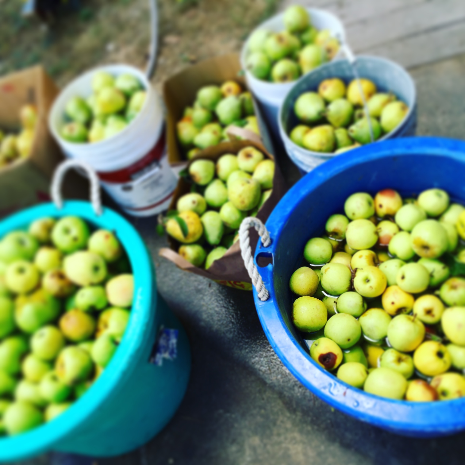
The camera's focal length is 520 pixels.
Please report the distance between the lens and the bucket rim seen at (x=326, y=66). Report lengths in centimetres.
It's roughly 118.8 centimetres from the lens.
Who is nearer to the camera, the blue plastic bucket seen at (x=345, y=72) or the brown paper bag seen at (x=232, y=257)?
The nearer one is the brown paper bag.
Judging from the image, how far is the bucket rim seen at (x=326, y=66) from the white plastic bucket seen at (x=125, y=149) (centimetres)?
Around 50.2 centimetres, point to point.
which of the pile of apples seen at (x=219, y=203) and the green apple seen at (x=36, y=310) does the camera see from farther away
It's the pile of apples.
